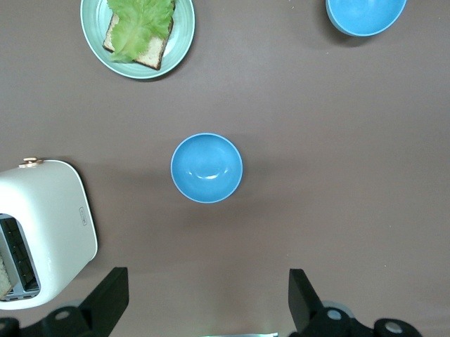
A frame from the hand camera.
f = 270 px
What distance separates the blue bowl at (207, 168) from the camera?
Around 55.1 centimetres.

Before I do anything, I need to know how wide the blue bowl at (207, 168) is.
Around 13.3 centimetres.

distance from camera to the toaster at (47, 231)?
Around 43.1 centimetres.

